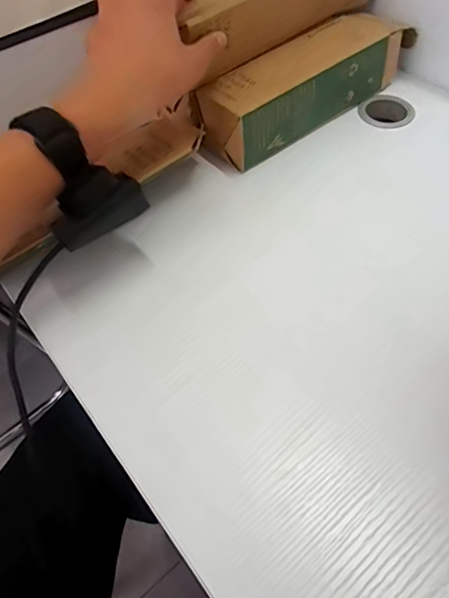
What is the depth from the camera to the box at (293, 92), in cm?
49.0
